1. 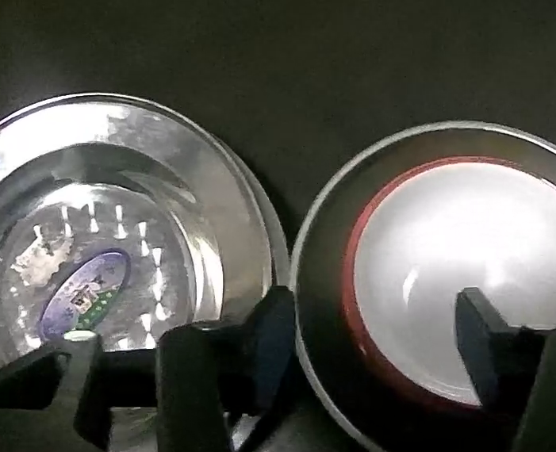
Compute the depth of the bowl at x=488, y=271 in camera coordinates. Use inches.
Close to 7.2 in.
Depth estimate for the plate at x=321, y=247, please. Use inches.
Approximately 7.3 in.
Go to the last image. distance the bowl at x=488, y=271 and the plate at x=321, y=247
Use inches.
Around 2.1 in.
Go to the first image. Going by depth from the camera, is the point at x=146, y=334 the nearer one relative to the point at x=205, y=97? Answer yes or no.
Yes.
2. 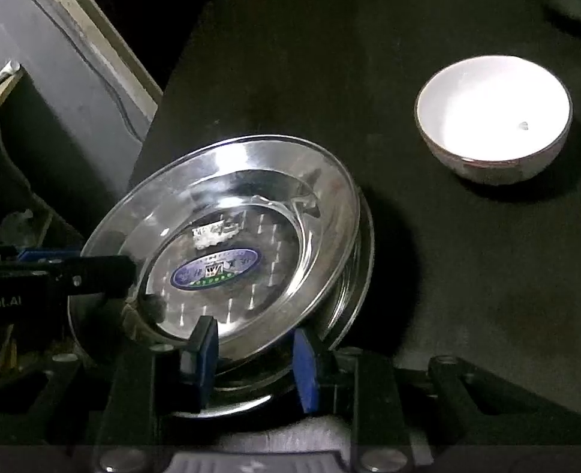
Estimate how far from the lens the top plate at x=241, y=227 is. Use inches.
Looks like 8.3 in.
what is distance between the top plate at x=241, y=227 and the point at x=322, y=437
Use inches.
Looks like 4.1 in.
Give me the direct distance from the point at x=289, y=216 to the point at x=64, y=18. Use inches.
Around 34.4 in.
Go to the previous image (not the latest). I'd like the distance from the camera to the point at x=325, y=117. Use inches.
Estimated at 10.1 in.
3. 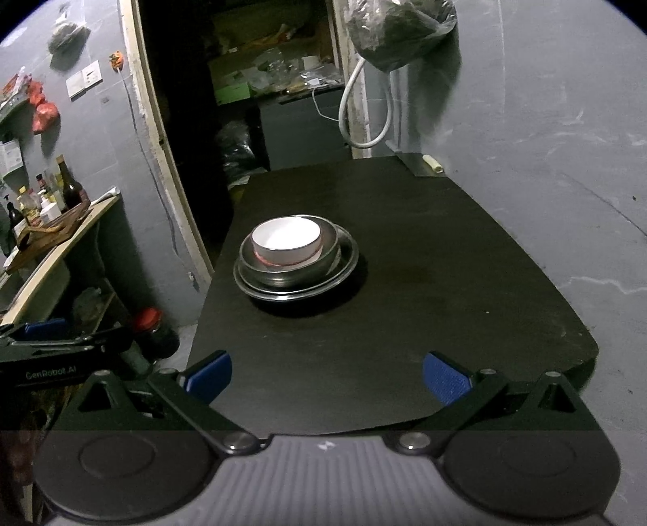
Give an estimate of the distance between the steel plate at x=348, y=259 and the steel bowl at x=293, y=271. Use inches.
About 2.8 in apart.
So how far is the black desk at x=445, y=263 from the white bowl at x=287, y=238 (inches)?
Looks like 8.2 in.
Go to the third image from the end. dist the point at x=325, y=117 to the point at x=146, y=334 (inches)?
Around 4.7 in, point to point.
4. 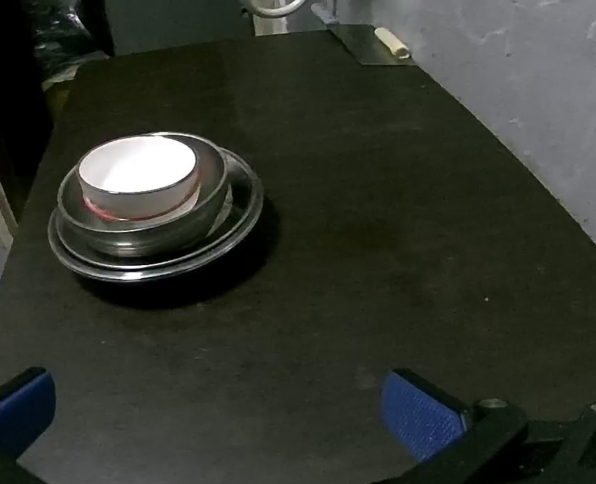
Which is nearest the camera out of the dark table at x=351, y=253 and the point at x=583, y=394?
Should be the point at x=583, y=394.
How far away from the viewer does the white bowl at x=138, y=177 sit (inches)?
That's 12.6 in.
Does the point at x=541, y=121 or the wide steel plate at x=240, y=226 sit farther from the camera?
The point at x=541, y=121 is more distant.
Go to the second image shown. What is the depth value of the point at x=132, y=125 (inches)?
The point at x=132, y=125 sits about 40.5 in away.
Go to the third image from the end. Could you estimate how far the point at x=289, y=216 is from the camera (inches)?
Depth: 8.0 in.
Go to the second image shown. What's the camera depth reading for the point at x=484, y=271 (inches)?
Its depth is about 7.7 in.
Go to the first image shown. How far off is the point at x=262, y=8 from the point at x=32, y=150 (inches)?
It comes to 5.3 in.
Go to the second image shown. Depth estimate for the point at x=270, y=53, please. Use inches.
15.3 in or so.
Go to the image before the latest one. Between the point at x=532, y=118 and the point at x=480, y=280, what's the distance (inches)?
Best guess: 9.4 in.
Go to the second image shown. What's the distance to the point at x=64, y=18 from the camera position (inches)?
Around 30.5 in.
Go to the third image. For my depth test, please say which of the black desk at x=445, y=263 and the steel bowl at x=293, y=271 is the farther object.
The black desk is farther.
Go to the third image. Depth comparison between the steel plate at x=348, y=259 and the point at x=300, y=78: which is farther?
the point at x=300, y=78
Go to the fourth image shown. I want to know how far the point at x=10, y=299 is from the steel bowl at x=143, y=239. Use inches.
4.8 in
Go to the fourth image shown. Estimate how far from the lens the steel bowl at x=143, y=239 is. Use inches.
Estimated at 12.1 in.
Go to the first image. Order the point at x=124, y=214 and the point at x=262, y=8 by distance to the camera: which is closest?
The nearer one is the point at x=124, y=214.
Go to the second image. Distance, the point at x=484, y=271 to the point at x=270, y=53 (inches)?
Close to 11.4 in.
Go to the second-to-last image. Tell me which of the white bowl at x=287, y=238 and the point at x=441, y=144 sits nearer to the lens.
Going with the white bowl at x=287, y=238.
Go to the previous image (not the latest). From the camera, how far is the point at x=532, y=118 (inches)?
Roughly 11.4 in.
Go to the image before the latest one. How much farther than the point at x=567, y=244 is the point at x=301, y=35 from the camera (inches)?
Around 49.4 in deeper.
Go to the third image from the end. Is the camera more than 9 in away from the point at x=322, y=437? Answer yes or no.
No.
